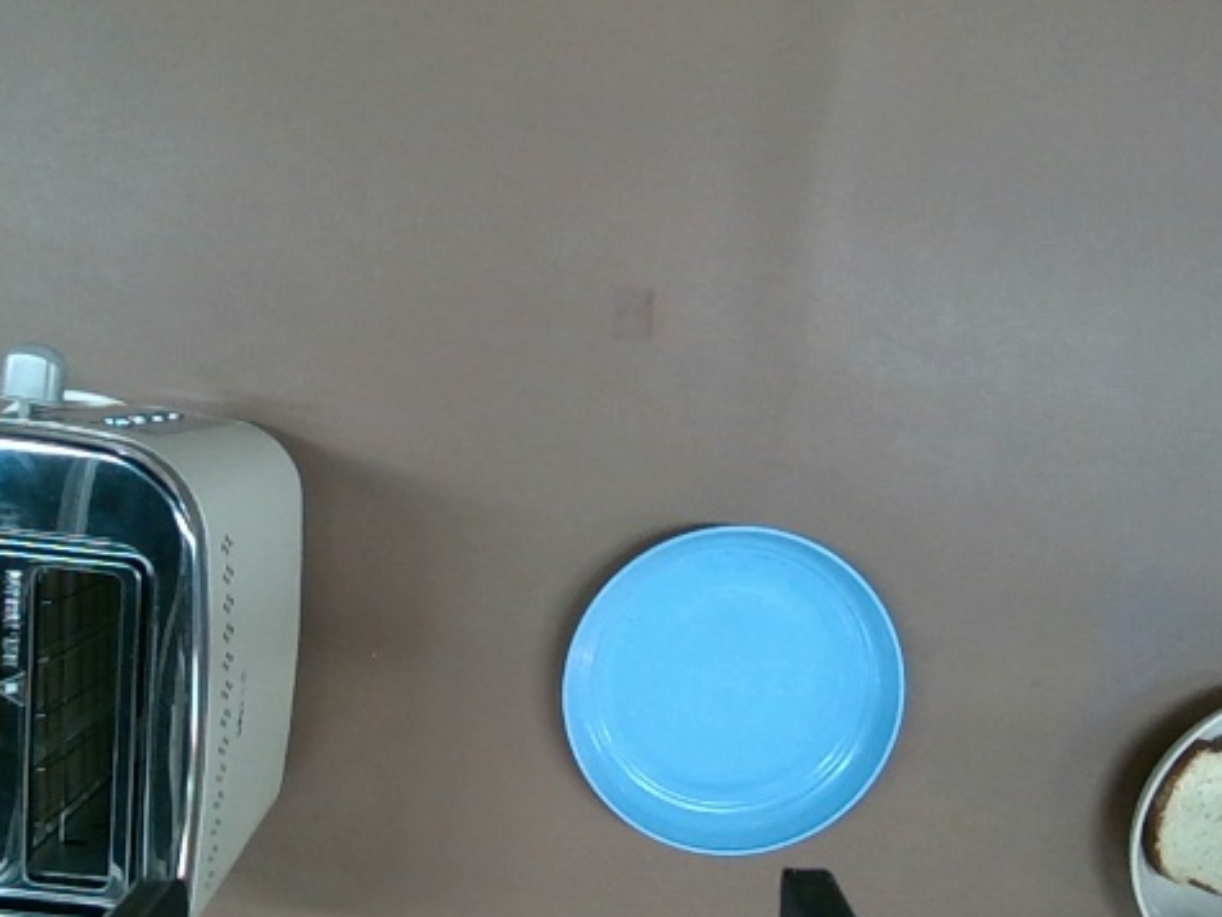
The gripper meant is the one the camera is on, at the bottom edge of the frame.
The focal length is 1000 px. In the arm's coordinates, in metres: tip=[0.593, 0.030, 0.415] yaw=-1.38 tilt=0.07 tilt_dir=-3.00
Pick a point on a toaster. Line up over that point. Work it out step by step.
Toaster: at (127, 535)
Going straight down, the gripper lands at: (540, 504)
Offset right in the image ~ -0.163 m
Offset up in the image ~ 0.018 m (as if seen from straight overhead; perspective puts the point's pixel below the landing spot)
Image right, in the arm's axes = (cos(yaw), sin(yaw)) = (cos(-1.38), sin(-1.38)) = (0.190, -0.982)
Image up, in the arm's axes = (-sin(yaw), cos(yaw)) = (0.982, 0.190)
Move = offset right * image right + offset up * image up = -0.163 * (0.190, -0.982) + 0.018 * (0.982, 0.190) = (-0.013, 0.163) m
Goal = tip + move = (0.593, 0.030) + (-0.013, 0.163) = (0.580, 0.193) m
Distance to move = sqrt((-0.013)**2 + 0.163**2) = 0.164 m
Already lined up (within 0.02 m)? 0.164 >= 0.02, so no
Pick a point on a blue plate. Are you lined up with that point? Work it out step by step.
Blue plate: at (732, 671)
Going straight down, the gripper lands at: (540, 504)
Offset right in the image ~ 0.113 m
Offset up in the image ~ -0.102 m
Image right, in the arm's axes = (cos(yaw), sin(yaw)) = (cos(-1.38), sin(-1.38)) = (0.190, -0.982)
Image up, in the arm's axes = (-sin(yaw), cos(yaw)) = (0.982, 0.190)
Move = offset right * image right + offset up * image up = 0.113 * (0.190, -0.982) + (-0.102) * (0.982, 0.190) = (-0.079, -0.130) m
Goal = tip + move = (0.593, 0.030) + (-0.079, -0.130) = (0.514, -0.100) m
Distance to move = sqrt((-0.079)**2 + (-0.130)**2) = 0.152 m
Lined up (within 0.02 m)? 0.152 >= 0.02, so no
